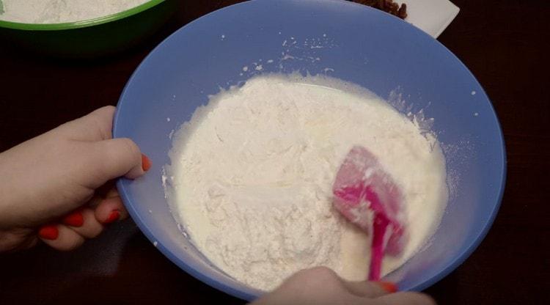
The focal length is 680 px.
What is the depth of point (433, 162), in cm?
57.9
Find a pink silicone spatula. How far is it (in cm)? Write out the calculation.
Position in the image: (370, 204)
Edges: (351, 149), (379, 278)
Size in pixels = √((379 − 351)² + (278 − 149)²) = 132 px
Real size ≈ 10.6 cm
Depth = focal length × real size / size in pixels = 680 × 10.6 / 132 = 54.6 cm
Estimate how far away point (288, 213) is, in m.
0.54
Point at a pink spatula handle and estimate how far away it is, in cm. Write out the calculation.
Position in the image: (378, 245)
Edges: (374, 280), (380, 214)
Size in pixels = √((380 − 374)² + (280 − 214)²) = 66 px
Real size ≈ 5.1 cm
Depth = focal length × real size / size in pixels = 680 × 5.1 / 66 = 52.5 cm
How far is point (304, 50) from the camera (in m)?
0.64
